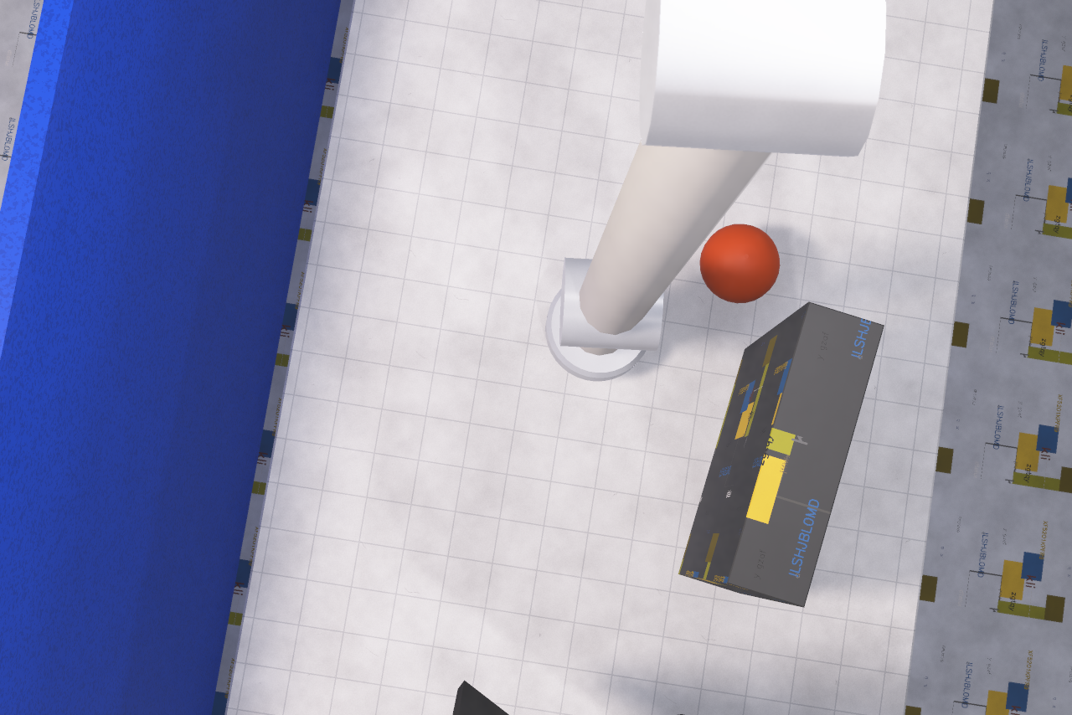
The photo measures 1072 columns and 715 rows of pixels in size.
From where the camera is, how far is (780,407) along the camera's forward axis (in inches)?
40.30

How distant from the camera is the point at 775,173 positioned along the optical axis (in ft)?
4.31

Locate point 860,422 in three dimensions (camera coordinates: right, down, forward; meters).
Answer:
(0.277, 0.055, 1.289)

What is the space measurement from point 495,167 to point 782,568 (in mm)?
469

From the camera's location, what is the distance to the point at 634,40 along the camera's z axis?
132.3 centimetres

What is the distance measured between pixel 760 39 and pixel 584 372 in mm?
775

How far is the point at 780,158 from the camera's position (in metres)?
1.31

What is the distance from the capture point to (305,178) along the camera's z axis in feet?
7.04

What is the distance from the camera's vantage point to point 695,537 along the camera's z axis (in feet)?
4.04

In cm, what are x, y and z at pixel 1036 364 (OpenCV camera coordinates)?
(72.1, 1.0, 217.6)

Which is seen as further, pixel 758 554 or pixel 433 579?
pixel 433 579

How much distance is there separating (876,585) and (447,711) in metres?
0.38

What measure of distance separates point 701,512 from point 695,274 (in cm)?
20.8

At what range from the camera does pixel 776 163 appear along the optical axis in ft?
4.31

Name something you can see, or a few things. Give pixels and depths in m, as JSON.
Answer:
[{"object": "box", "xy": [782, 455], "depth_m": 1.020}]

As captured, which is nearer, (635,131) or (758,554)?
(758,554)

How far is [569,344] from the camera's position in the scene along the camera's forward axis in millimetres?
1139

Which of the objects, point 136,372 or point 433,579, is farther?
point 136,372
